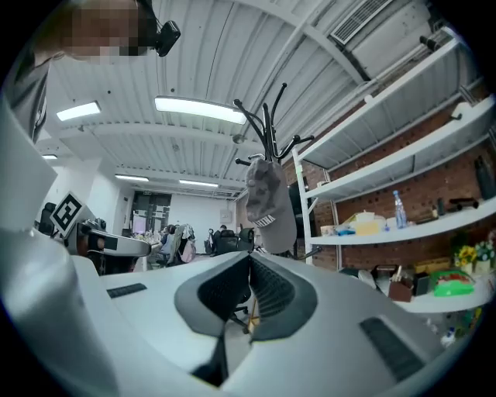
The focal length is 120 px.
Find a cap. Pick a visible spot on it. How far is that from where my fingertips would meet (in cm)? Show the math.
Where the fingertips would meet: pixel (241, 252), depth ≈ 10.7 cm
Cap: pixel (269, 210), depth ≈ 27.6 cm
Forward = object depth - fingertip depth = 27.6 - 10.7 = 16.9 cm
Right of the fingertips ≈ 5.7 cm
Down from the fingertips ≈ -2.2 cm
Distance = √(forward² + right² + down²) = √(16.9² + 5.7² + (-2.2)²) = 18.0 cm
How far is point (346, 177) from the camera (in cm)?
69.6
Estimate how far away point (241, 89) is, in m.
1.271
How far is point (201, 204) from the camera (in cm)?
457.3
